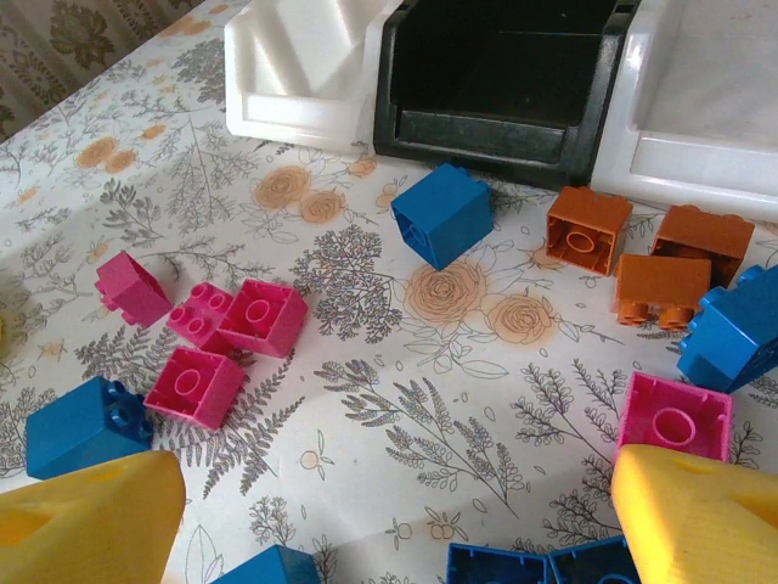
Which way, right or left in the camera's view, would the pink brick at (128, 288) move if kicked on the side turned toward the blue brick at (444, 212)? Left
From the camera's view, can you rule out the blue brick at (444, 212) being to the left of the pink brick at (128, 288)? Yes
